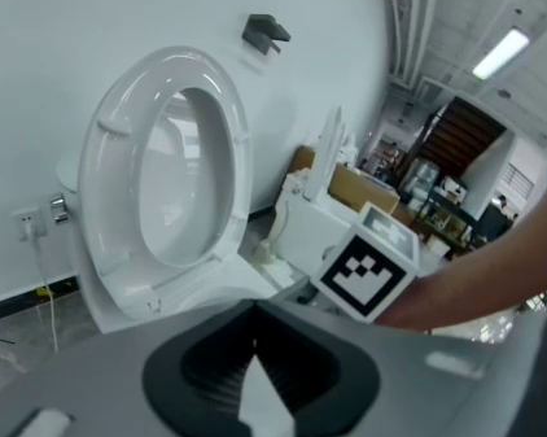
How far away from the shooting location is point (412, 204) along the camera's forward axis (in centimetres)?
393.0

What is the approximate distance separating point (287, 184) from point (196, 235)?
0.77 metres

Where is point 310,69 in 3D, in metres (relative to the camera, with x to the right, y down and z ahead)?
(0.249, -0.908, 1.014)

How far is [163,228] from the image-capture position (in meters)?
0.35

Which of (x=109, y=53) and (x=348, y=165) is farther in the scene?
(x=348, y=165)

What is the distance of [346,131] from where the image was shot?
2.47 m

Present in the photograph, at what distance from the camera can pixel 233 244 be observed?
50.0 cm

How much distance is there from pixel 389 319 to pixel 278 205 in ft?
3.34

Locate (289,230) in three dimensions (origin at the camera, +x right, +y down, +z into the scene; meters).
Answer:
(0.098, 0.070, 1.176)

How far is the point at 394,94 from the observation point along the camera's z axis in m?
4.30

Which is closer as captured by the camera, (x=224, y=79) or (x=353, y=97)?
(x=224, y=79)

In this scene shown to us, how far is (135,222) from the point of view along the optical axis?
23.3 cm

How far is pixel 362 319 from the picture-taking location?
0.15m

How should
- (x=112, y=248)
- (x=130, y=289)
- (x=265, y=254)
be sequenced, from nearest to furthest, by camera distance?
(x=112, y=248) → (x=130, y=289) → (x=265, y=254)

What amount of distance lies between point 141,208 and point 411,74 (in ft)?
15.59

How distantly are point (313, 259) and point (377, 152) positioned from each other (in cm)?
526.4

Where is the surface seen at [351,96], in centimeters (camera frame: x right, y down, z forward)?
(91.1, -134.8, 191.7)

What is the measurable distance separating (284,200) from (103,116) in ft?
3.31

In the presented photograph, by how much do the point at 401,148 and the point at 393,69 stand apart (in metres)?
2.39

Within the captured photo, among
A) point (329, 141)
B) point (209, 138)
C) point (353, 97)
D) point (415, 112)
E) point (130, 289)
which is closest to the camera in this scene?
point (130, 289)

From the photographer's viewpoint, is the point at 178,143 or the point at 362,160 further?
the point at 362,160

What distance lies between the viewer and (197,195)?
0.40 meters

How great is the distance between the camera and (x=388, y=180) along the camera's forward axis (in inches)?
193.00
